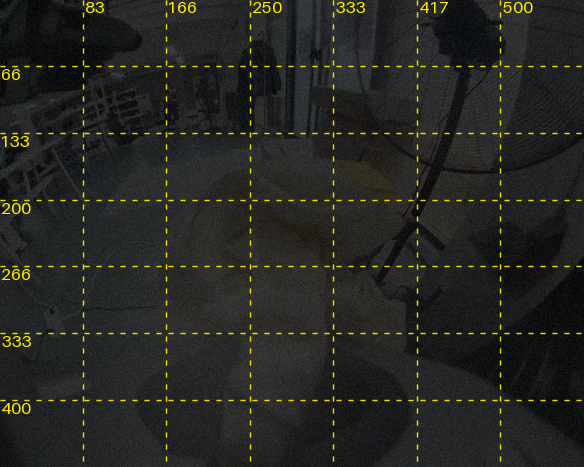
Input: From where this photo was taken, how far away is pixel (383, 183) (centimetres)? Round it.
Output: 60 centimetres.
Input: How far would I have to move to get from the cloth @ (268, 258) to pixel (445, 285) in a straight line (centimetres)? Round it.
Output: 101 centimetres.
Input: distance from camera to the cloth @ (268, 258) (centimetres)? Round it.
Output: 10 centimetres.
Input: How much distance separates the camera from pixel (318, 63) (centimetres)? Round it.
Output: 161 centimetres.
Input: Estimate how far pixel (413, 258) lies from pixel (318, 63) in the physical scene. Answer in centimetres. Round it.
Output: 202 centimetres.
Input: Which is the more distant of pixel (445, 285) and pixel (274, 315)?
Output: Pixel (445, 285).
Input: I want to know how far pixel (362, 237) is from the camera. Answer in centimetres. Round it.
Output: 10 centimetres.
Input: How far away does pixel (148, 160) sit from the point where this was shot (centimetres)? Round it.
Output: 231 centimetres.
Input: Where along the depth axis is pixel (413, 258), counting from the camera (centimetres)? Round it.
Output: 110 centimetres.
